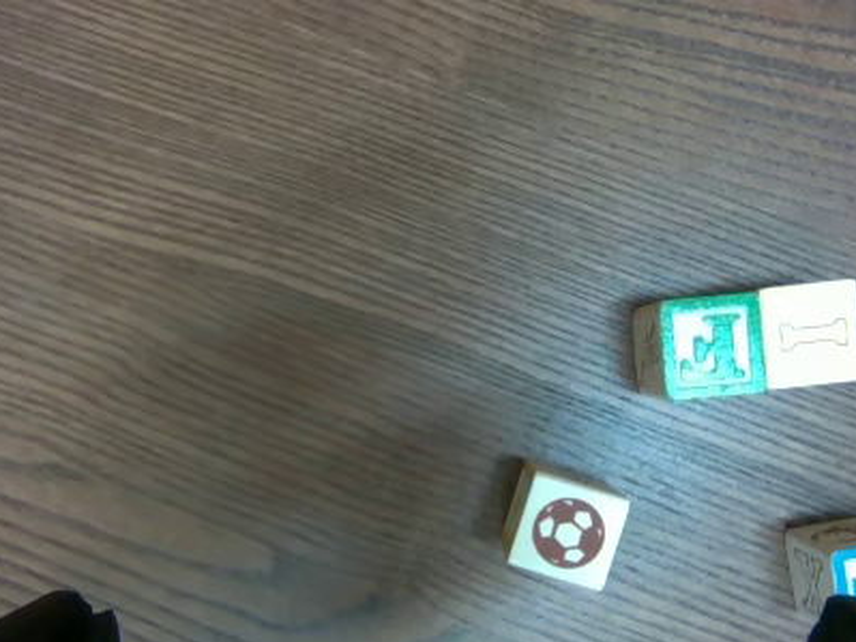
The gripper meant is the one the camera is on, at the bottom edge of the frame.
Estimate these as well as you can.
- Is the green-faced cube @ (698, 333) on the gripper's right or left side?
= right
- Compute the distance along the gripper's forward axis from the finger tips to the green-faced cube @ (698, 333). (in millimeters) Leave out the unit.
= 124
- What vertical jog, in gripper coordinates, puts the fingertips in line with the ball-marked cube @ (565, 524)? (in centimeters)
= down 5.7
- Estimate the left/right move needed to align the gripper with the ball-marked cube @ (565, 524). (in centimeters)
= right 4.0
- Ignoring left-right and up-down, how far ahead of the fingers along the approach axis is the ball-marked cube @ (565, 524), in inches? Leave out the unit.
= 4.0
